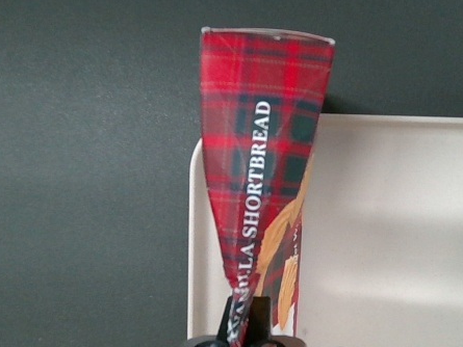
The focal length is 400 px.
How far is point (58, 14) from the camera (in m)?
0.240
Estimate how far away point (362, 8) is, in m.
0.231
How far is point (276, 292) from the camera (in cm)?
15.2
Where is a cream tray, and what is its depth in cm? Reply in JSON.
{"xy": [439, 244], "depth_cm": 23.5}
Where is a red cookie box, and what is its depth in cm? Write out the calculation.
Location: (263, 170)
Endpoints: (261, 294), (268, 30)
Size in pixels = sqrt((268 - 261)^2 + (294 - 30)^2) = 264 px
True size: about 8.6 cm
Depth = focal length * true size / size in pixels = 400 * 8.6 / 264 = 13.0 cm
